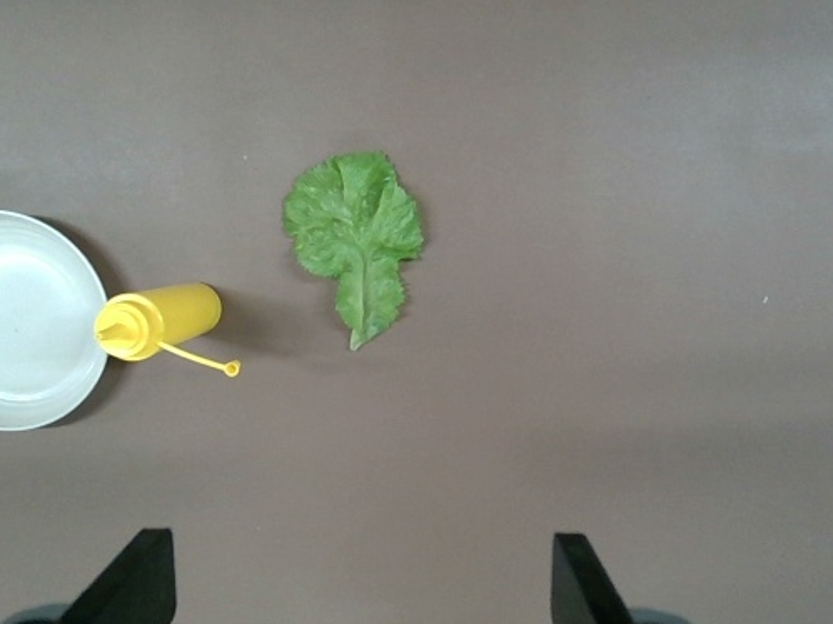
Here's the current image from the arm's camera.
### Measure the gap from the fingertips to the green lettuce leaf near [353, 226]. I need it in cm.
42 cm in a straight line.

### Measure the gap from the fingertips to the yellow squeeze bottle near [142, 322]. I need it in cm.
33 cm in a straight line.

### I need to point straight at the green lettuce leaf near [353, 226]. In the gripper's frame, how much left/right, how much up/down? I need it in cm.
You'd move 4 cm to the left and 9 cm up.

